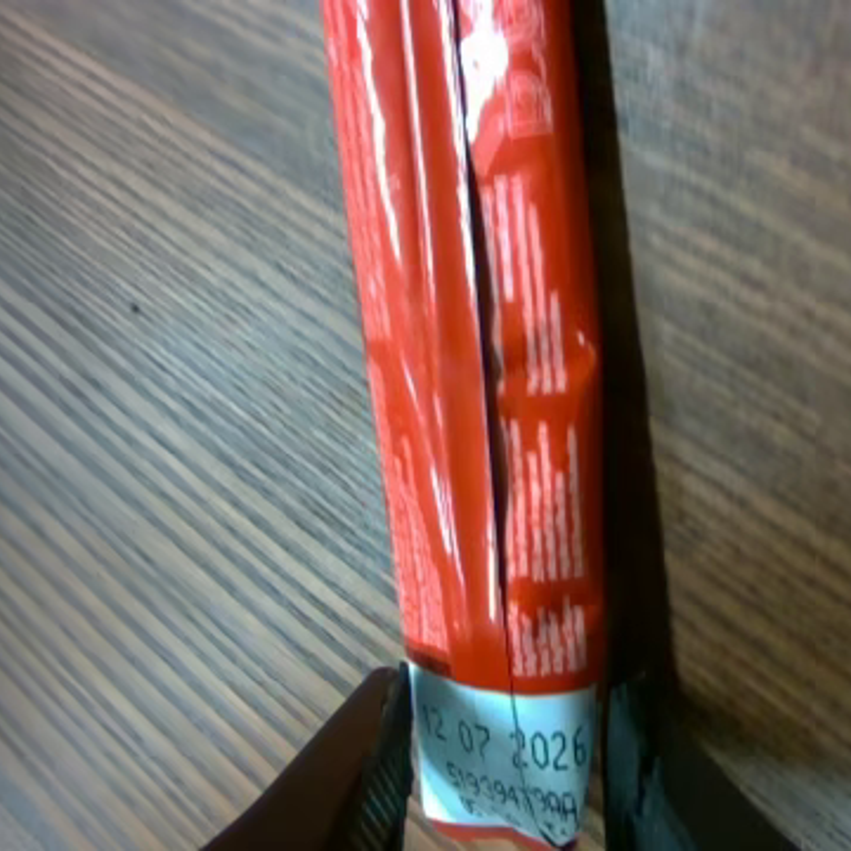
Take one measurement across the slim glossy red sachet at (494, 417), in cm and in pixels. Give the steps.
Real size ≈ 2.5 cm
Endpoints: (379, 429), (598, 407)
Size in pixels = √((598 - 379)² + (429 - 407)²) = 220 px
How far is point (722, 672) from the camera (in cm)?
9.0
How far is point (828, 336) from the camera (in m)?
0.077
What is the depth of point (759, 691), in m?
0.088
